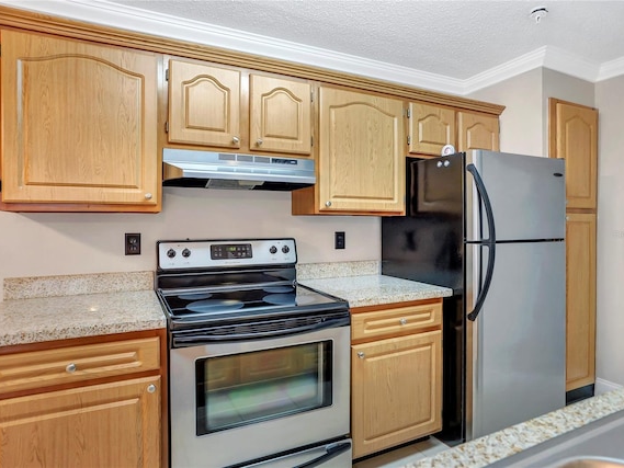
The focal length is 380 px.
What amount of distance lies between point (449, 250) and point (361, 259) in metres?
0.67

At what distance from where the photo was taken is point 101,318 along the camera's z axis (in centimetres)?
143

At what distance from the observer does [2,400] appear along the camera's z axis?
1.25m

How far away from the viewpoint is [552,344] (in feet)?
7.31

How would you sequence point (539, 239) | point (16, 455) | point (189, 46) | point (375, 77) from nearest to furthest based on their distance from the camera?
point (16, 455)
point (189, 46)
point (539, 239)
point (375, 77)

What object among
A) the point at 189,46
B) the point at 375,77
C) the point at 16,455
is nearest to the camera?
the point at 16,455

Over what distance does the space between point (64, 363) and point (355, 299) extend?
1229mm

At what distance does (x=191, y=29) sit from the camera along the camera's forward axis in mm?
2074

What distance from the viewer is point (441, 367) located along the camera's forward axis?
2.11 meters

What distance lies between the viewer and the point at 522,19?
210 centimetres

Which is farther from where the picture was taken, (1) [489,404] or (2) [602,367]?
(2) [602,367]

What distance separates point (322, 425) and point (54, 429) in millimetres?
1073

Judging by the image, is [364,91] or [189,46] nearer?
[189,46]

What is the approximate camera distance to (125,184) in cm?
168

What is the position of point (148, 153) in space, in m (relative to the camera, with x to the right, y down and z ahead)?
(-0.76, -0.37, 1.72)

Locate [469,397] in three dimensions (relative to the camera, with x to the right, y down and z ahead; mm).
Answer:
(839, 869, 2026)

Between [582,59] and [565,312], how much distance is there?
173cm

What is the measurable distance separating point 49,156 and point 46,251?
0.53 m

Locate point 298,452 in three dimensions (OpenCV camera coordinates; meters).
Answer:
(-0.06, 0.98, 1.68)

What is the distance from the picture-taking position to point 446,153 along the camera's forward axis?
2.30 m

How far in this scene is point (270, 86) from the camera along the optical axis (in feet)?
6.43

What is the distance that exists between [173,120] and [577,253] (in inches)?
107

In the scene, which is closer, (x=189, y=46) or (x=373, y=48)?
(x=189, y=46)
